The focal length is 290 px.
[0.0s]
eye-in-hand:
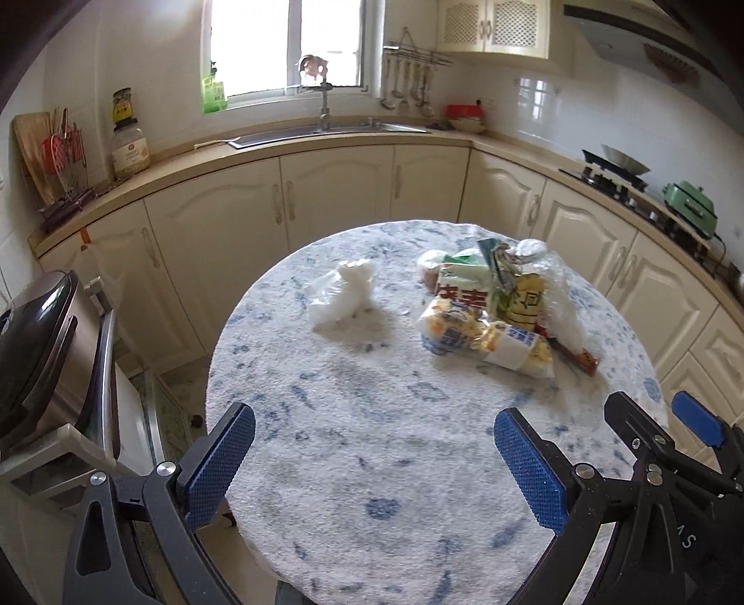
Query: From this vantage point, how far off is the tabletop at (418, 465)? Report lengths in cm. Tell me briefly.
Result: Around 22.2 cm.
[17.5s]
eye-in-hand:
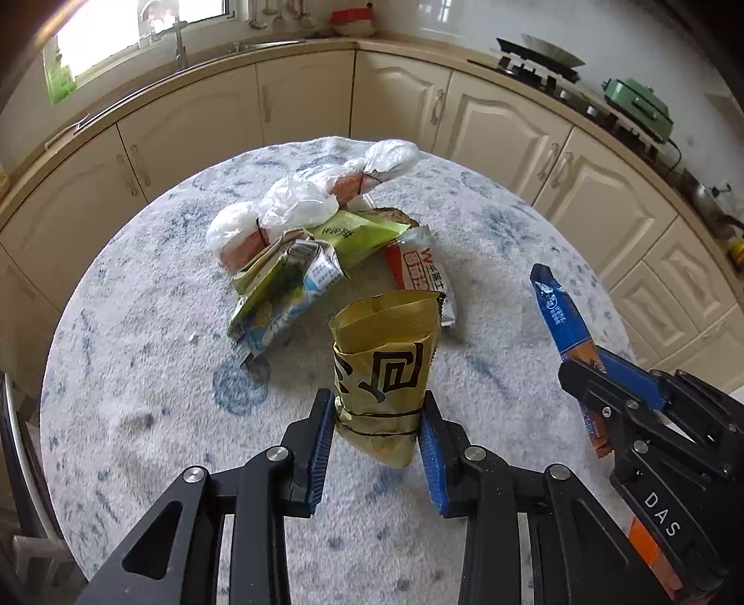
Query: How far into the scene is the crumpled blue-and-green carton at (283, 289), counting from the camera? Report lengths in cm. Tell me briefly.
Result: About 15.3 cm.
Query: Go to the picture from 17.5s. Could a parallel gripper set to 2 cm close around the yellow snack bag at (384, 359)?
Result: no
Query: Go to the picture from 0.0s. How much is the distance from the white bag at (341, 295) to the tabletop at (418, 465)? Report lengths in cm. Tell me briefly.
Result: 20.0 cm
